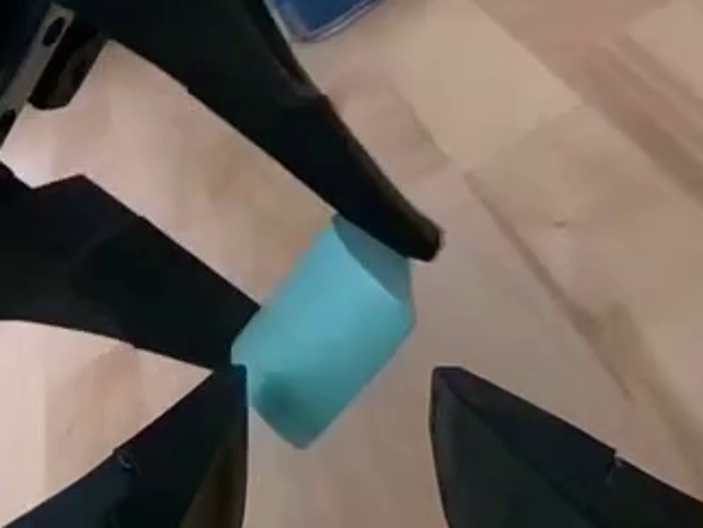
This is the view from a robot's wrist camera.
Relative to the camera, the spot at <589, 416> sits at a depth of 0.181 m.
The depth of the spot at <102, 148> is 0.391 m.
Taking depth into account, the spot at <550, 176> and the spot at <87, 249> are 0.156 m apart.
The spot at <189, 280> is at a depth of 0.143 m.
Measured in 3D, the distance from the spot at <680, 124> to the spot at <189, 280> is 0.162 m.
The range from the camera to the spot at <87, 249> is 0.133 m.
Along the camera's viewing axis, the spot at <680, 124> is 0.224 m out.
